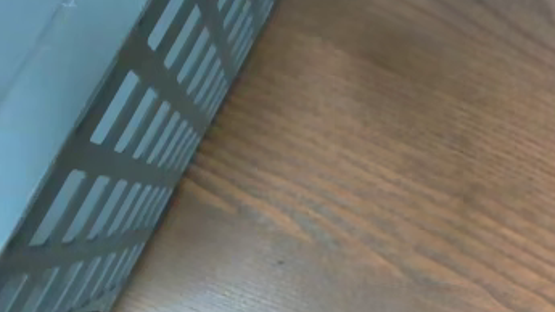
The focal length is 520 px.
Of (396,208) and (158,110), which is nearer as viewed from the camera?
(158,110)

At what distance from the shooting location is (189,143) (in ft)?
1.11

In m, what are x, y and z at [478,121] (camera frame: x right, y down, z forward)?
(0.151, -0.026, 0.376)

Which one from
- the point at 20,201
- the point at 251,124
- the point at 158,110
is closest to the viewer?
the point at 20,201

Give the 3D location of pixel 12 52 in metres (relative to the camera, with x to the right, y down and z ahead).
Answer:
(-0.183, -0.073, 0.399)

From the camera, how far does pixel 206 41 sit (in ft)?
0.84

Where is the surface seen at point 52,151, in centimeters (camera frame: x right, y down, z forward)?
(-6.5, -0.1, 16.4)

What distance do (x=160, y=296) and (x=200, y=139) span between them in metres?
0.11

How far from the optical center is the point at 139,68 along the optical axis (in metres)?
0.20

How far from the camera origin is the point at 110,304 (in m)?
0.34

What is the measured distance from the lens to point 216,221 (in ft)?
1.23

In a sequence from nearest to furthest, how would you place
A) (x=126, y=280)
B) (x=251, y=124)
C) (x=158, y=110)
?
(x=158, y=110) < (x=126, y=280) < (x=251, y=124)

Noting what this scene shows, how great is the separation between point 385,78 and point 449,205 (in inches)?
4.16

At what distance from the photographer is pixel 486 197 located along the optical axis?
1.209 feet

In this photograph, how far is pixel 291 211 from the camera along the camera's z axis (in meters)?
0.37

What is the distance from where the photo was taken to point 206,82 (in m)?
0.30

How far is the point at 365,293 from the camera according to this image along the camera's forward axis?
36.3cm

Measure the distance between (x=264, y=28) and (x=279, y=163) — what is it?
0.331 ft

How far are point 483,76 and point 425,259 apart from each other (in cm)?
14.6

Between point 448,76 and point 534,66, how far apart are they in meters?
0.07

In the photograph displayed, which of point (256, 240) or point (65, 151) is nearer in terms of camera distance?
point (65, 151)

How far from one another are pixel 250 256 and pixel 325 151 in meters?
0.09

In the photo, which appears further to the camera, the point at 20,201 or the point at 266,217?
the point at 266,217
